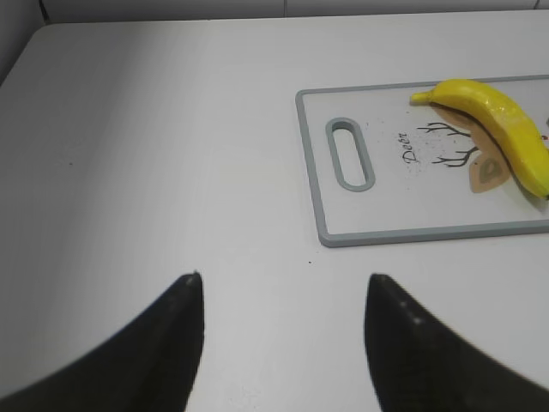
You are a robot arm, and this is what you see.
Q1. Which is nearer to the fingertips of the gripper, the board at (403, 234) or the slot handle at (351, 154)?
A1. The board.

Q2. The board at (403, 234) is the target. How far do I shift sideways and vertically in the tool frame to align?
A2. Right by 4.5 inches and down by 4.0 inches.

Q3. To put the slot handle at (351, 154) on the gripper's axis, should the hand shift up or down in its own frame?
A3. Down.

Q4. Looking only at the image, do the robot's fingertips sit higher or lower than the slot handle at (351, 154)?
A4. Lower.

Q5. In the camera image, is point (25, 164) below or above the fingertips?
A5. Above.

